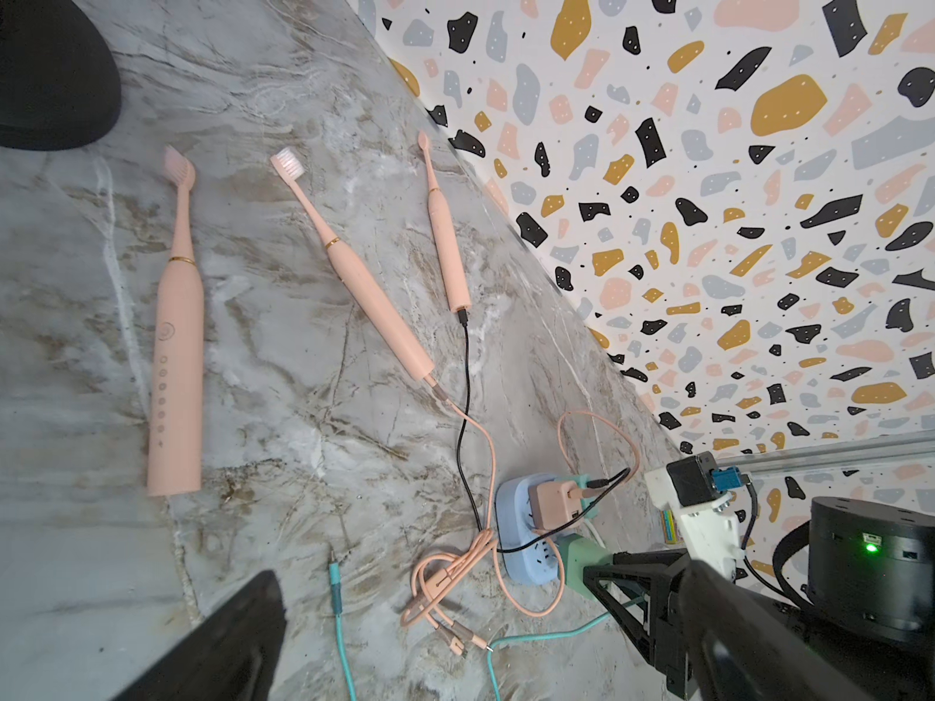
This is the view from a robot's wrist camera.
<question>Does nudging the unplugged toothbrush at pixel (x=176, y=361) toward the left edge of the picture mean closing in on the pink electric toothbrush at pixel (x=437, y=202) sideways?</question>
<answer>No.</answer>
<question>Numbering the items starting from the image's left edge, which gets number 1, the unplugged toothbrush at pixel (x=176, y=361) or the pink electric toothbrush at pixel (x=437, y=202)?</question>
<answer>The unplugged toothbrush.</answer>
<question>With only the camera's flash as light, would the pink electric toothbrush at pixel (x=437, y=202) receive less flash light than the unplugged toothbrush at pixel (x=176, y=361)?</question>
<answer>Yes.</answer>
